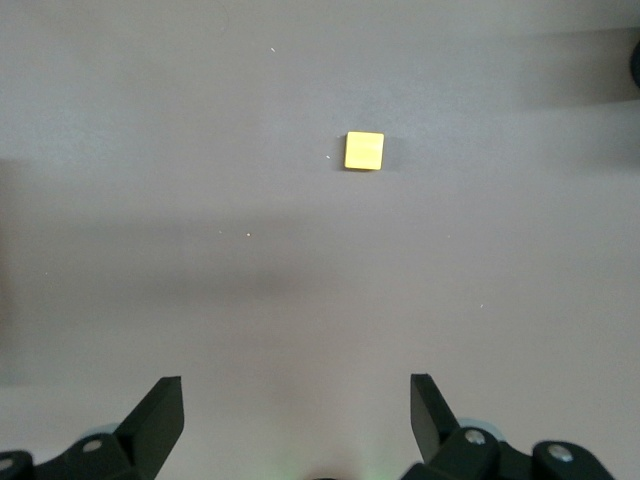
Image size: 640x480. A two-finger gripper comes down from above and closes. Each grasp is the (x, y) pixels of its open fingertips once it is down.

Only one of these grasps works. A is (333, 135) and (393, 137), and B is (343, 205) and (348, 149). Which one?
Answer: A

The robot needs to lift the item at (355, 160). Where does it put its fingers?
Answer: [[338, 149], [386, 153]]

